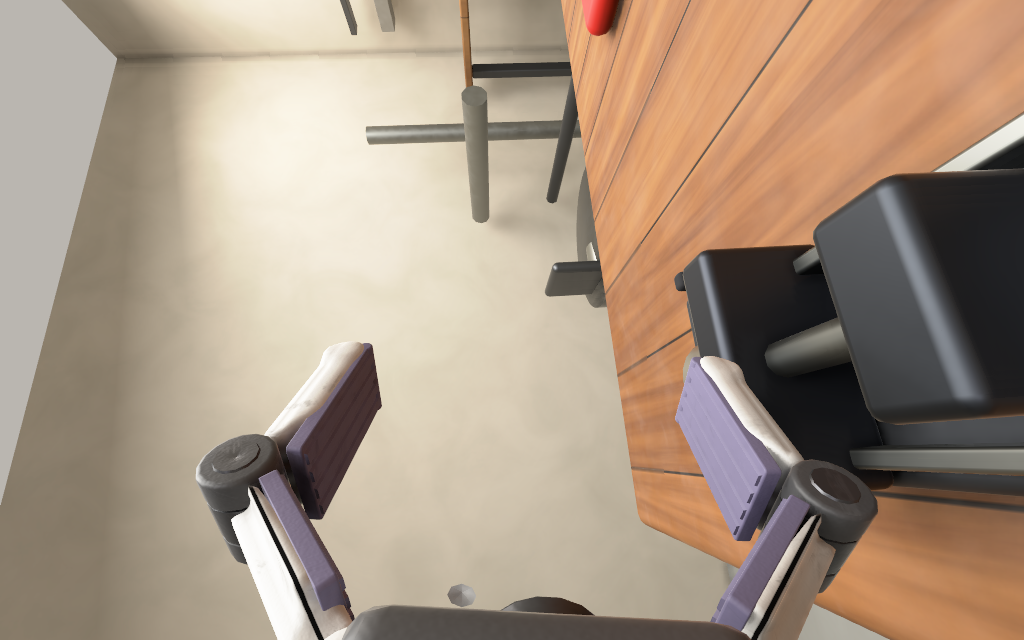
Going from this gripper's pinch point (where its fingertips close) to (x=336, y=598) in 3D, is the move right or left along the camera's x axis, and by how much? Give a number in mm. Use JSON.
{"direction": "left", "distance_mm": 34}

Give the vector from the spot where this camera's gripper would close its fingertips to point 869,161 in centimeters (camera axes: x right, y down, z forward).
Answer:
(15.5, -9.0, 5.6)

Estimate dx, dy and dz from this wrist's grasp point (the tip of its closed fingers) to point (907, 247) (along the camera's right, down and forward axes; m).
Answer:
(0.087, -0.036, -0.036)

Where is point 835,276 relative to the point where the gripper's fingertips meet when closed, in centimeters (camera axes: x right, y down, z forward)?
(8.6, -3.1, -1.5)

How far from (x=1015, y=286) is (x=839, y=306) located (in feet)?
0.105

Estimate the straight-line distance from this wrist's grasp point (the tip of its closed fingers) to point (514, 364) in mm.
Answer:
1895

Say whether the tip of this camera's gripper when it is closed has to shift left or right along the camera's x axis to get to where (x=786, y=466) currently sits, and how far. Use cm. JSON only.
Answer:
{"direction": "right", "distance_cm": 5.5}

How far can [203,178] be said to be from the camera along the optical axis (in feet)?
7.393

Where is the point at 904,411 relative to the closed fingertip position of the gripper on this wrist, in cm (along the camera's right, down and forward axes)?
(8.9, 0.3, -3.3)

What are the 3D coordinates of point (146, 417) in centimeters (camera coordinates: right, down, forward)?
(-161.9, 43.2, 188.2)

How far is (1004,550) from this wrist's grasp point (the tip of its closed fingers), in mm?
178

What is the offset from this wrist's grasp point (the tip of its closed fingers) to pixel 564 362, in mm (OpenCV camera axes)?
(246, 184, 1898)

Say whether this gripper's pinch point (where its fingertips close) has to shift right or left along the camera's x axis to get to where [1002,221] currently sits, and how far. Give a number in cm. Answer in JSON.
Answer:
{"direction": "right", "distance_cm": 10.9}

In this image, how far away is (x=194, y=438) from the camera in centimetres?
186.3

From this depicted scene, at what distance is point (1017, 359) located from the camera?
0.089 m

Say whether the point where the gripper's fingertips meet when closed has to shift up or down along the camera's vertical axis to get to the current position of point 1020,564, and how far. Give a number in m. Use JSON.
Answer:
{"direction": "down", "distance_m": 0.064}

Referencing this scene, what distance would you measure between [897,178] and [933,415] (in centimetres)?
5.7

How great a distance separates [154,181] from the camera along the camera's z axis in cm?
223.6

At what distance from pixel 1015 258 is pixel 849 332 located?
0.112 feet

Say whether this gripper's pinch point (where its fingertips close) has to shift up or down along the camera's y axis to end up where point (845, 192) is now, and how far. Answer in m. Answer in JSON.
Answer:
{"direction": "up", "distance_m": 0.080}
